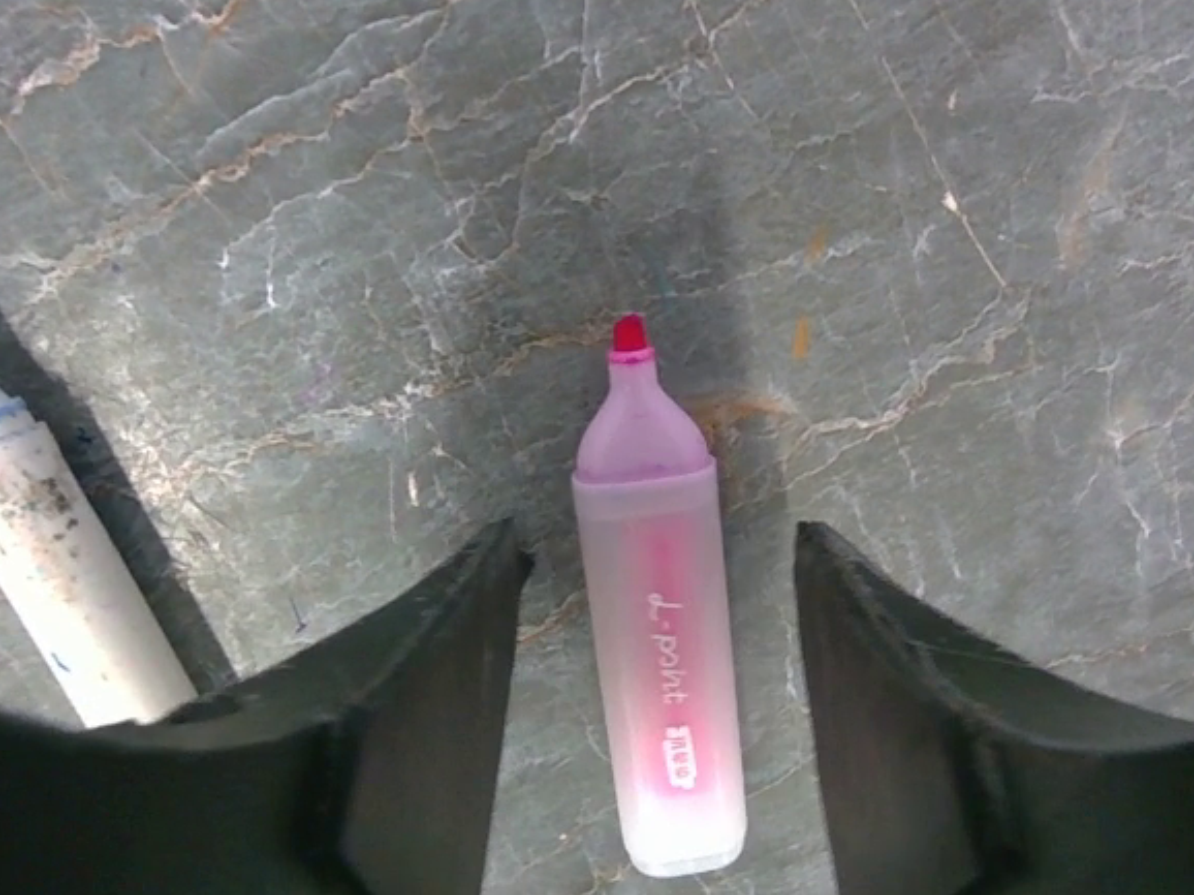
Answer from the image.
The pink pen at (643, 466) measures 0.02 m across.
